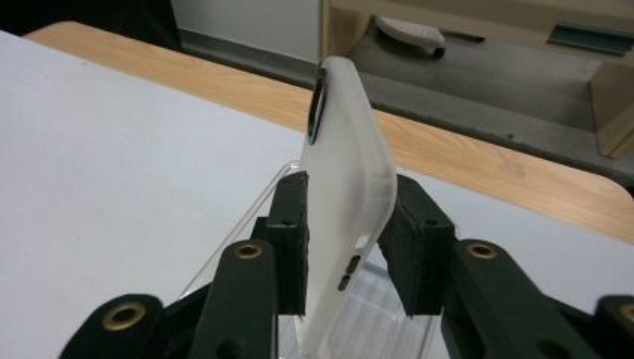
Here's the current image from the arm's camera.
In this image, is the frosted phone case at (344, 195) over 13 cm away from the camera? no
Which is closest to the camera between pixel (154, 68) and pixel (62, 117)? pixel (62, 117)
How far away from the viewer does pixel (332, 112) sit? approximately 13.2 cm
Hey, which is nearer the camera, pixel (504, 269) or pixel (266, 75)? pixel (504, 269)
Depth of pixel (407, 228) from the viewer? approximately 8.0 cm
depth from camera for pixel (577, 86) approximately 152.3 cm
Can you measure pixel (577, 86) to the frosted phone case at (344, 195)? approximately 193.5 cm
